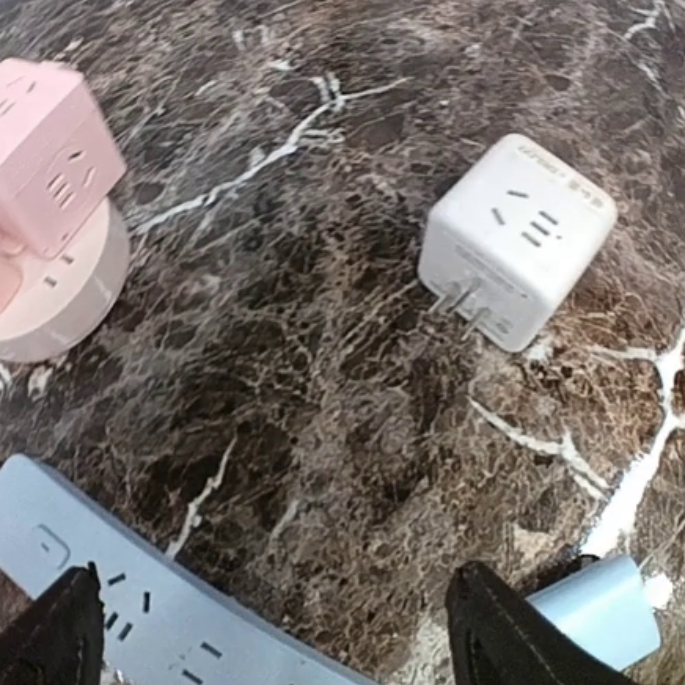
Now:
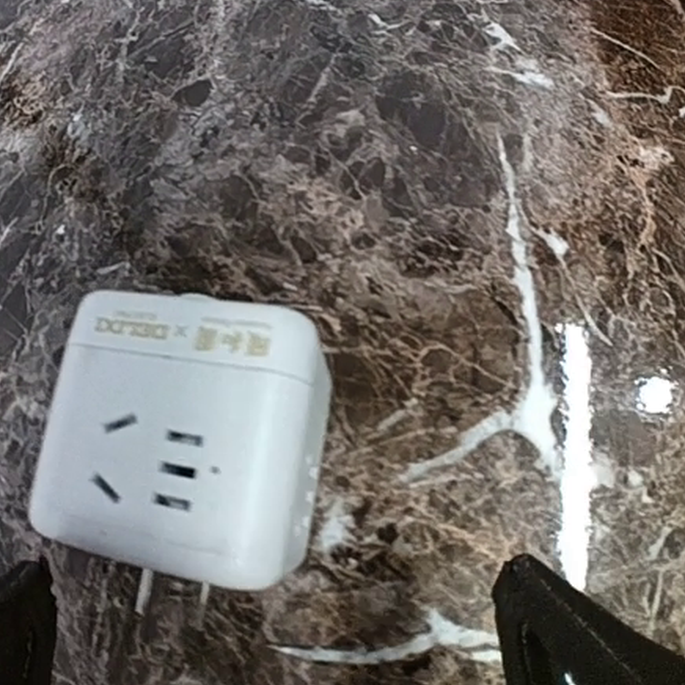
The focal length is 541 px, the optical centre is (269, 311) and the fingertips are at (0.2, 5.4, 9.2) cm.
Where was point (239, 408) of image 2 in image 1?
[579, 220]
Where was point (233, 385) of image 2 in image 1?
[580, 210]
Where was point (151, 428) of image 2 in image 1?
[533, 204]
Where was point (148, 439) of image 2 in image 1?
[529, 208]
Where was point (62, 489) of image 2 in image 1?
[472, 205]
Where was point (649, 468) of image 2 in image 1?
out of view
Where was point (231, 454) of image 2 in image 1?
[569, 236]
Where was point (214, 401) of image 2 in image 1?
[569, 210]
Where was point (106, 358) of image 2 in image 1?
[520, 163]
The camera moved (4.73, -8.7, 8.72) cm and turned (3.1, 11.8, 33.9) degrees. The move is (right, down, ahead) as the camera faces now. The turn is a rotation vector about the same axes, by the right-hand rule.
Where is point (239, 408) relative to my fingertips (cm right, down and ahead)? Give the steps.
In image 1: (579, 220)
Lens distortion: too large to triangulate
Depth ≈ 10.1 cm
Right of the camera = (x − centre x) × depth / focal length = (239 − 269) × 10.1 / 541 = -0.6 cm
Down from the camera = (y − centre y) × depth / focal length = (408 − 311) × 10.1 / 541 = 1.8 cm
Offset = (right, down, depth) − fingertips = (-0.6, 1.8, 10.1) − (0.2, 5.4, 9.2) = (-0.8, -3.6, 0.9) cm
Is that point where the fingertips would close? no
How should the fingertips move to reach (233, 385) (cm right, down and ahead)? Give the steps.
In image 1: (580, 210)
Lens distortion: too large to triangulate
Depth ≈ 10.3 cm
Right of the camera = (x − centre x) × depth / focal length = (233 − 269) × 10.3 / 541 = -0.7 cm
Down from the camera = (y − centre y) × depth / focal length = (385 − 311) × 10.3 / 541 = 1.4 cm
Offset = (right, down, depth) − fingertips = (-0.7, 1.4, 10.3) − (0.2, 5.4, 9.2) = (-0.9, -4.0, 1.1) cm
Is that point where the fingertips would close? no
